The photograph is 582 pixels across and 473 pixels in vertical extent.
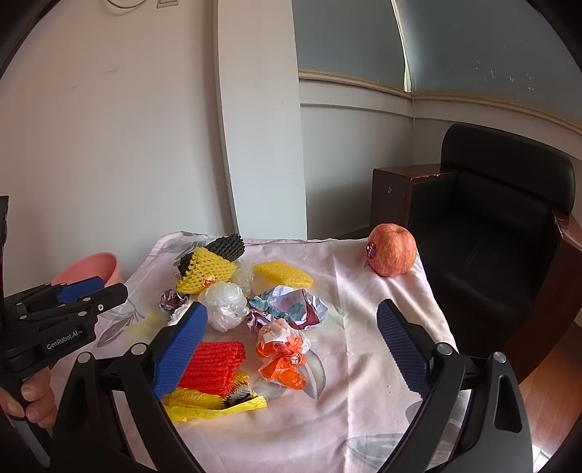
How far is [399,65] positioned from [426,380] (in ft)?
5.485

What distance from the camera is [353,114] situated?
1039mm

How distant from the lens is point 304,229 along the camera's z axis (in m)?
0.899

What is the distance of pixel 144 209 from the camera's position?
26.68 inches

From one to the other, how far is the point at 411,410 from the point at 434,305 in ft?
0.501

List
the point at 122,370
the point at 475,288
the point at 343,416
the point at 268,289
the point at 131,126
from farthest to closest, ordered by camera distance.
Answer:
the point at 131,126 > the point at 475,288 > the point at 268,289 > the point at 343,416 > the point at 122,370

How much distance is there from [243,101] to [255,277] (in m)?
0.569

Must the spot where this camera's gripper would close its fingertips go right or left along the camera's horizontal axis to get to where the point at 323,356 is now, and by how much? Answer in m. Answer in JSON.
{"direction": "right", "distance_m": 0.032}

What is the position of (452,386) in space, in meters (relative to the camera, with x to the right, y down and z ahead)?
(0.049, 0.045, 0.044)

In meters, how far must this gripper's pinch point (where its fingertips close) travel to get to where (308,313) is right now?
0.139

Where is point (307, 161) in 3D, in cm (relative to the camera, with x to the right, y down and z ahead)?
(7.4, -38.1, 104.6)

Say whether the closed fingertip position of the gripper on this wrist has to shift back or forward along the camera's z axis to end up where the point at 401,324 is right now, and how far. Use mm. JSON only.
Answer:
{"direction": "back", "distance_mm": 44}

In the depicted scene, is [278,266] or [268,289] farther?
[278,266]

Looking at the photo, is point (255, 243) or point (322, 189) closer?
point (255, 243)

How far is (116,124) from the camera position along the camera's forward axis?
0.505 meters

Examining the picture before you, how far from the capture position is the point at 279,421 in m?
0.150

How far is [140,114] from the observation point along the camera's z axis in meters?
0.536

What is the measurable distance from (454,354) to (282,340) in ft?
0.499

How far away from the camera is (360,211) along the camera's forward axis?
1342 millimetres

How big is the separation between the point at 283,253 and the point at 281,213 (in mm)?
441

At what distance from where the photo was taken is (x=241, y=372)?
0.183 metres

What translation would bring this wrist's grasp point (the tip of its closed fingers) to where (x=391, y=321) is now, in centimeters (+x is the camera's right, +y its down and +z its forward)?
(4.6, 0.2, -3.5)

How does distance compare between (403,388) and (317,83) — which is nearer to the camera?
(403,388)

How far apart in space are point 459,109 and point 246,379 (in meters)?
1.502

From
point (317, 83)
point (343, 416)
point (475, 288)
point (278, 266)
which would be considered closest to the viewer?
point (343, 416)

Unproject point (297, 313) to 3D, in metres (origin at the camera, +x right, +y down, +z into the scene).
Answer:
(0.006, 0.087, 0.257)

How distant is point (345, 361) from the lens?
0.207m
